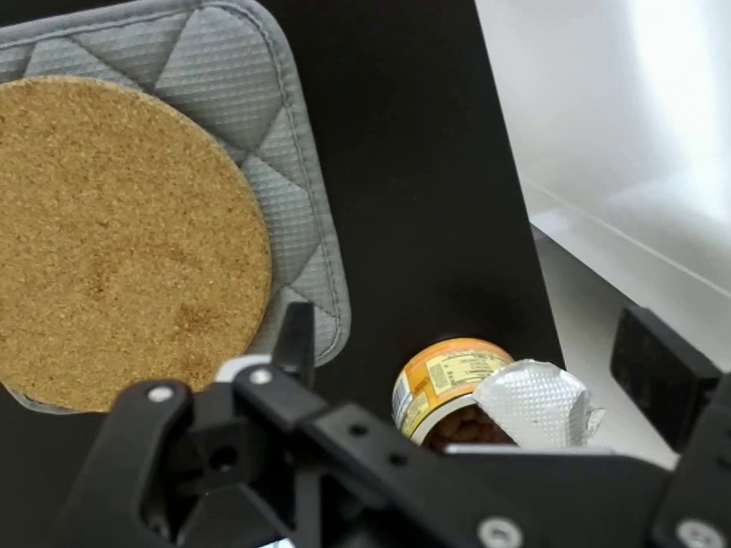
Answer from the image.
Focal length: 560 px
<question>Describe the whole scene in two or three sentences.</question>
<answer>A black surface holds a round cork mat lying on a grey quilted pad, with a small orange-labelled container nearby whose foil lid is peeled back. Black gripper parts reach across the bottom of the view. A shiny white surface fills the upper right.</answer>
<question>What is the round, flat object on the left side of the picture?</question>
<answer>A cork mat</answer>
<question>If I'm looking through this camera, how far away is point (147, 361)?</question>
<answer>Estimated at 30.5 cm.</answer>
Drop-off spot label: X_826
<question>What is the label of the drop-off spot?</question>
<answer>X_826</answer>
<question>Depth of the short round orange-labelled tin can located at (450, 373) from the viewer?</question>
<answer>30.7 cm from the camera.</answer>
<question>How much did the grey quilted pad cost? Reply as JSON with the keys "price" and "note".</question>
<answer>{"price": null, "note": "The photo doesn't show what the pad cost, so I can't tell."}</answer>
